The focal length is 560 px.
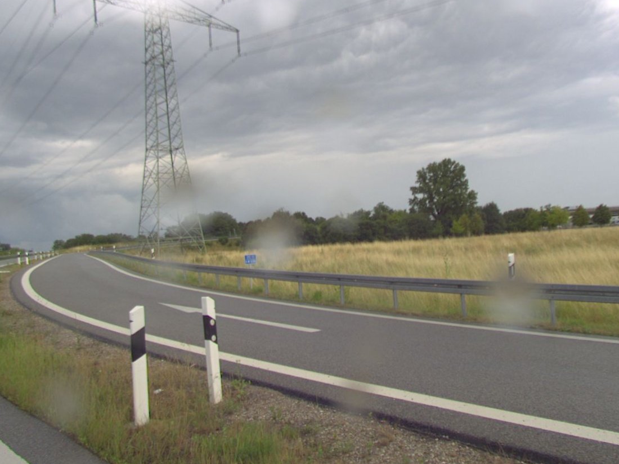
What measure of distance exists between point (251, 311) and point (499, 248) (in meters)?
28.2

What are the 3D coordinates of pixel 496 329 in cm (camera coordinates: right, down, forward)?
(342, 174, 1020)

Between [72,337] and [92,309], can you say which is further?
[92,309]

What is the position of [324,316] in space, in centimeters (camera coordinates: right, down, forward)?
(35, 186, 1262)

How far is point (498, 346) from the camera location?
8.13 meters

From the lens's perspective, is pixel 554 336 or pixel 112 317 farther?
pixel 112 317

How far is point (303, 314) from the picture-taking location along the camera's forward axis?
1284 cm

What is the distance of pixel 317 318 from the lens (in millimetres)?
12015

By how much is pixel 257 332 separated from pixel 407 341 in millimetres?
2813

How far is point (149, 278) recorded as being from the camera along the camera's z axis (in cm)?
2942

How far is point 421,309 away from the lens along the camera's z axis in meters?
14.1

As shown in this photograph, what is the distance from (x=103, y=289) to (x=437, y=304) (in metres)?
13.5

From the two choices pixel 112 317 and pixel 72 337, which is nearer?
pixel 72 337

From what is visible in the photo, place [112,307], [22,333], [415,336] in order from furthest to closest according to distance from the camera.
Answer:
[112,307]
[22,333]
[415,336]

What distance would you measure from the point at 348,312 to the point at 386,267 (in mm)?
15827

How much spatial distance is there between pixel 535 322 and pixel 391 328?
3.29m

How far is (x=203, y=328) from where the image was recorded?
35.1ft

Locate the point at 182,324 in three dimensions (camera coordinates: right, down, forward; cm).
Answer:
(-259, 185, 1150)

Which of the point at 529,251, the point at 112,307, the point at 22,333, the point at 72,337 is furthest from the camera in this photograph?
the point at 529,251

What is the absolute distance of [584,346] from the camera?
8303 millimetres

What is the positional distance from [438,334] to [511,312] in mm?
5444

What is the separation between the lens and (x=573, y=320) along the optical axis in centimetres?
1075

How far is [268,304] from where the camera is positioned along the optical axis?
1557 cm
